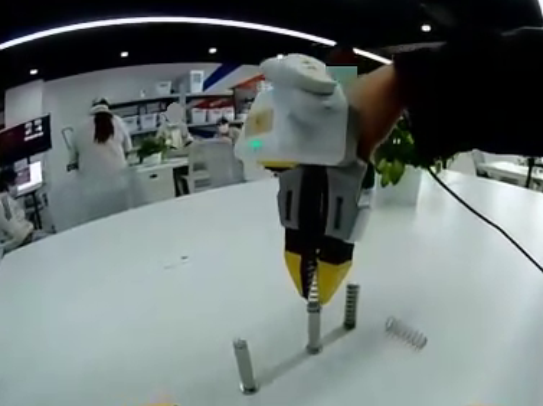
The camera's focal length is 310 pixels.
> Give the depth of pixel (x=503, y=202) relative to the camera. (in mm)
980 millimeters
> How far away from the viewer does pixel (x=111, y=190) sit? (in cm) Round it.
118 centimeters
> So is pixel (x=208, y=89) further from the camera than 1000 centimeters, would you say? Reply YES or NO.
NO
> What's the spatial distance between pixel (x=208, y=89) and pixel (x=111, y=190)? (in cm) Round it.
484 centimeters
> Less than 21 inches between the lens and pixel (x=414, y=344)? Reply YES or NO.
YES
